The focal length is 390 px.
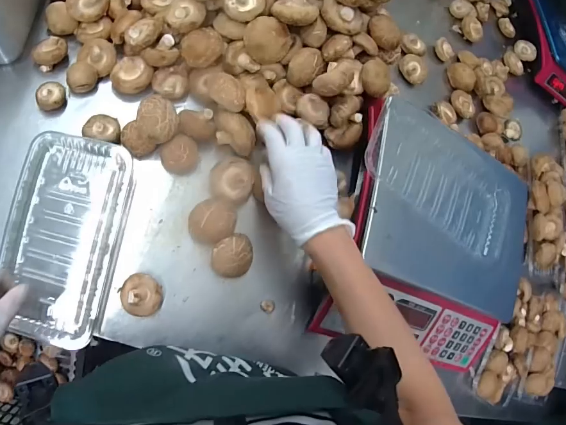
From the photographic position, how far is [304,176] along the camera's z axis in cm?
39.8

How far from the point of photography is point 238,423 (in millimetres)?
225

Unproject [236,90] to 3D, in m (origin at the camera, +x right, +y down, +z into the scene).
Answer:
(-0.050, -0.143, 0.441)

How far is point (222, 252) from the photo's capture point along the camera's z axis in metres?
0.45

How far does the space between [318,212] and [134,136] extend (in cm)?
23.0

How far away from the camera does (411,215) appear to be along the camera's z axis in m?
0.45

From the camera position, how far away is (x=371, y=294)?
36.4 centimetres

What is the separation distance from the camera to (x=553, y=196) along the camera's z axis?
23.57 inches

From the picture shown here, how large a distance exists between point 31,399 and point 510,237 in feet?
1.94

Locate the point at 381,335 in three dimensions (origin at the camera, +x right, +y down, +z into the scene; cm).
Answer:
(9.4, 10.9, 34.2)

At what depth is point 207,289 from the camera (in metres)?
0.47

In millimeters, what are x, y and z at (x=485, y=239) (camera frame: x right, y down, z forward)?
(279, 30, 485)

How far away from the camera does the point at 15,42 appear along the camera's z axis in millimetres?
394

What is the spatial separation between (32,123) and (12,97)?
5.0 cm

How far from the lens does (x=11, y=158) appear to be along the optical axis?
41.1 centimetres
